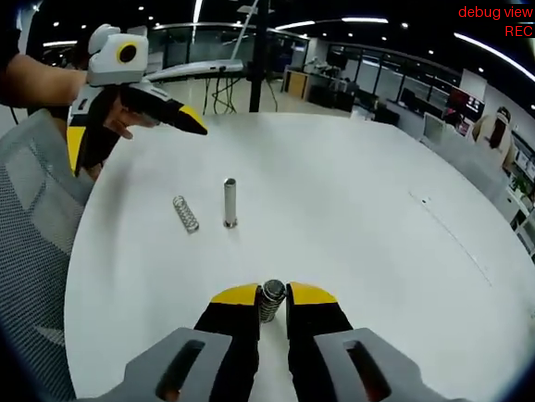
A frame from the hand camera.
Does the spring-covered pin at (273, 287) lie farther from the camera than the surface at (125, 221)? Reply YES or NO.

NO.

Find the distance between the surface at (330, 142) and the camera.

18.0 inches.

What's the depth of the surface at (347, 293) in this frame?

6.4 inches.

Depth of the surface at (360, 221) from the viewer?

9.7 inches.

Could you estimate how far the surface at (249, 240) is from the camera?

8.0 inches.

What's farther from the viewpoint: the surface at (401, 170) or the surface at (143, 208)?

The surface at (401, 170).

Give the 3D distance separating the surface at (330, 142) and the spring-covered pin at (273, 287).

16.7 inches.

